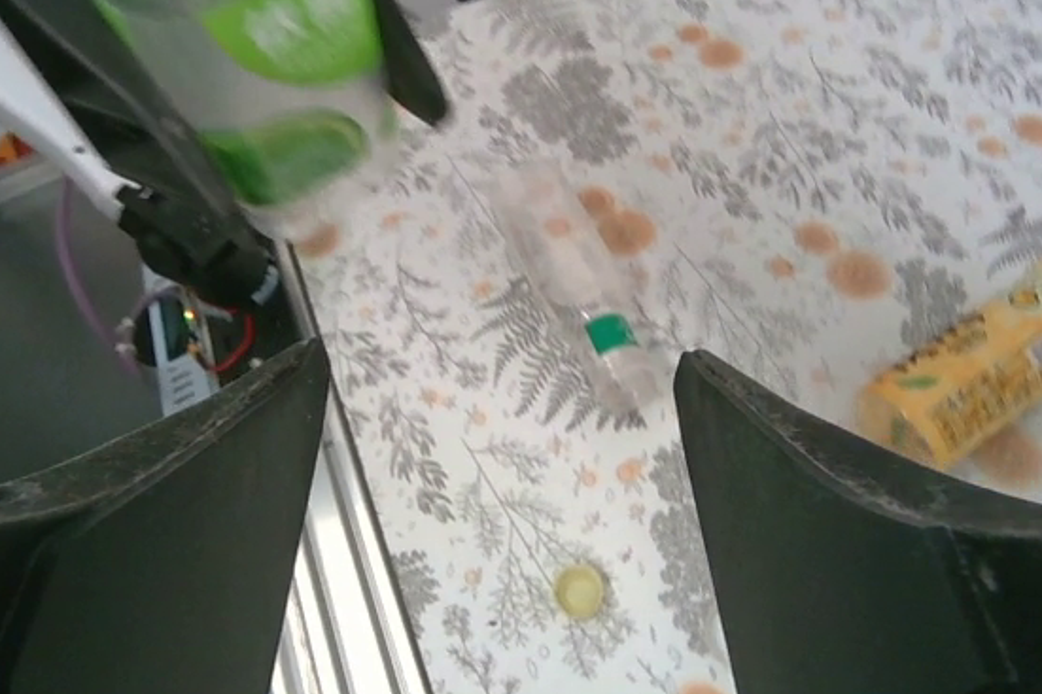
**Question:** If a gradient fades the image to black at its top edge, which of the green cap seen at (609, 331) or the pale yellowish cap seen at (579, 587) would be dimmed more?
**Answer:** the green cap

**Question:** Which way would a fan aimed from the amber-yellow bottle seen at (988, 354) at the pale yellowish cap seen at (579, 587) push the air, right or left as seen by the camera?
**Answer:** left

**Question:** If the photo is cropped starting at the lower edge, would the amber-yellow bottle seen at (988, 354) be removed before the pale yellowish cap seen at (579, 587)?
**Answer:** no

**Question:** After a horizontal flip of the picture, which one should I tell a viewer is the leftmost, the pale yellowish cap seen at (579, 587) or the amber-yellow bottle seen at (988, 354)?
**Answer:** the amber-yellow bottle

